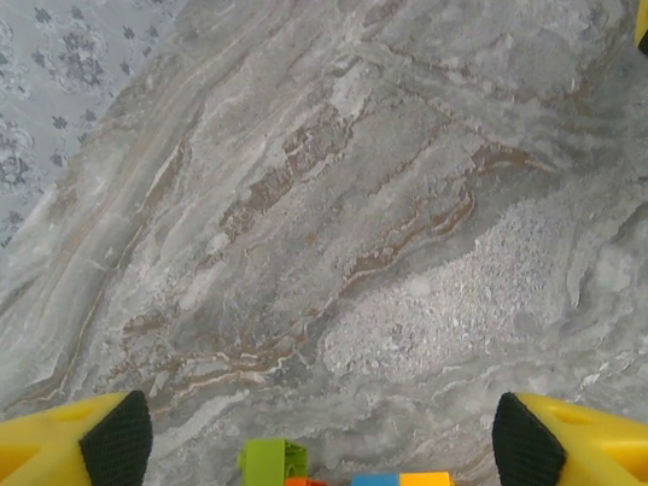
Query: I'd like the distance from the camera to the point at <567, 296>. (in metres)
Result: 0.230m or so.
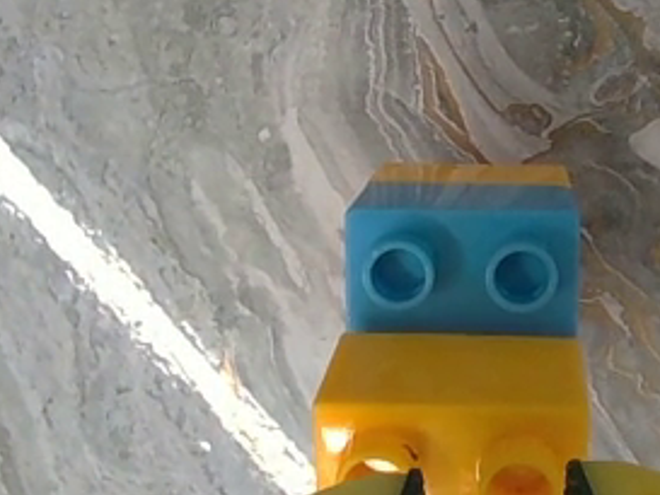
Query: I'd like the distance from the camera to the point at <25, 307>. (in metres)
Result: 0.227m or so.
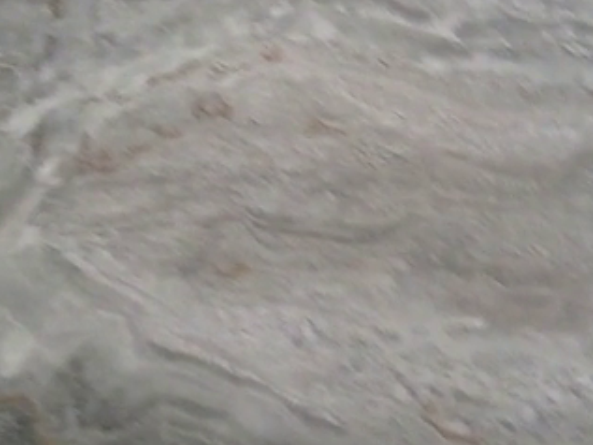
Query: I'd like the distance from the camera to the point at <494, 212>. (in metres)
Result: 0.212m or so.
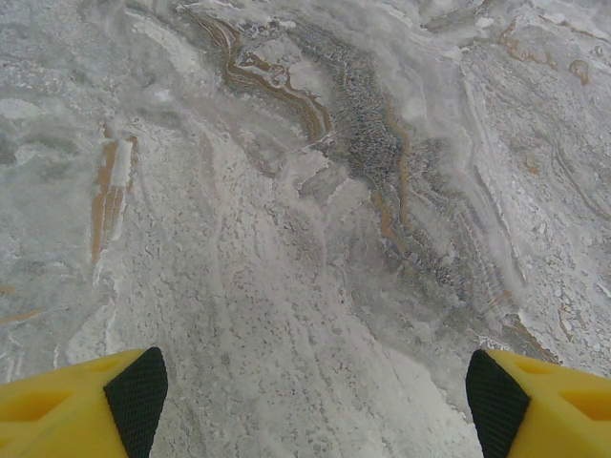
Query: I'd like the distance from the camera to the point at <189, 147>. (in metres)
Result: 0.155m or so.
